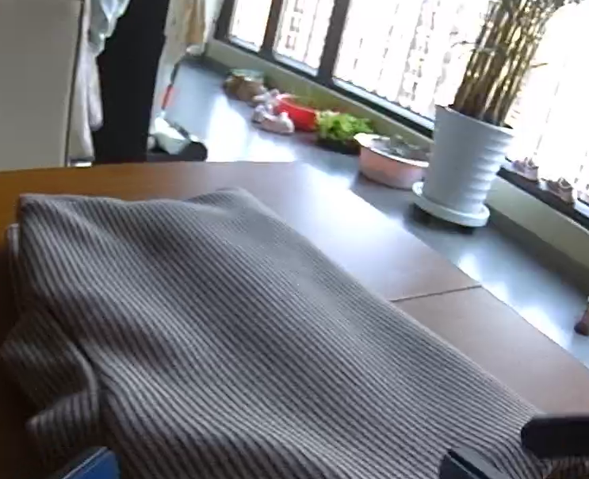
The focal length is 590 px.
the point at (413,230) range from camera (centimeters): 207
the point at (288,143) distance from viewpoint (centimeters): 271
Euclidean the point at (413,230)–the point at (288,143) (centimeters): 87
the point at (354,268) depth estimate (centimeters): 45
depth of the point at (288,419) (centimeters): 22
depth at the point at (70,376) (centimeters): 22
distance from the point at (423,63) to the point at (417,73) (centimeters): 6
